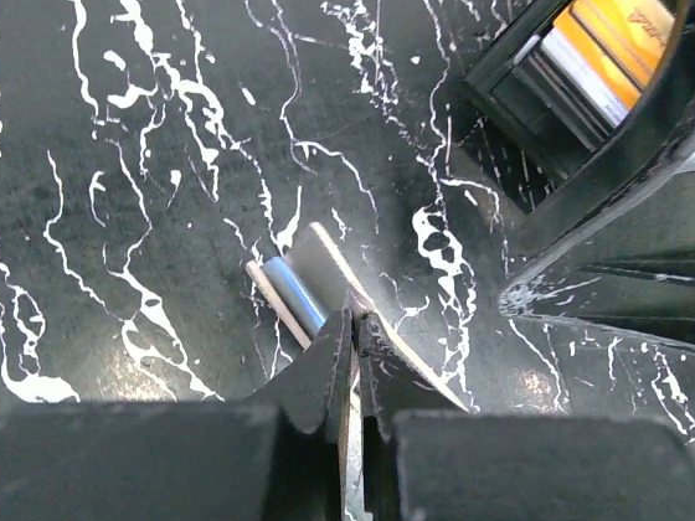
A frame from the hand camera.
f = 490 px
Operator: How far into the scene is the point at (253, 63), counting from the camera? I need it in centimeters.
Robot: About 26.8 cm
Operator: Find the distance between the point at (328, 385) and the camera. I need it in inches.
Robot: About 3.5 in
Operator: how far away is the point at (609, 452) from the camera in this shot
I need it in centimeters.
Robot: About 3.2 cm
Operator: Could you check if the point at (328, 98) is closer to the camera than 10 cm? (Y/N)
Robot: N
